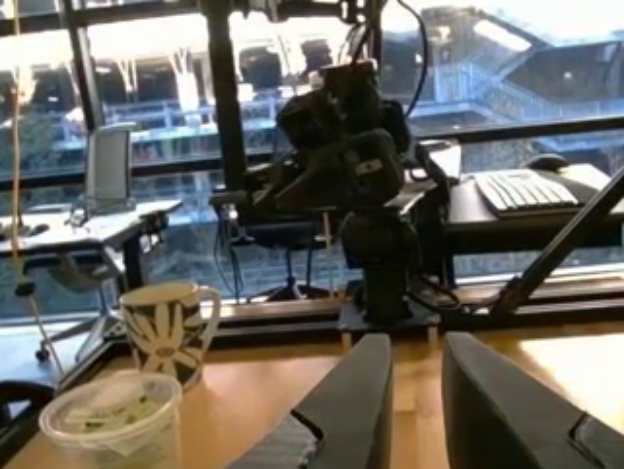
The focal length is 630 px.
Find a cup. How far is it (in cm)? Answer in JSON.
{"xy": [170, 329], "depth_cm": 67.5}
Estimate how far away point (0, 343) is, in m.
3.280
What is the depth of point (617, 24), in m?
3.074
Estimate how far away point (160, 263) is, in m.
3.219
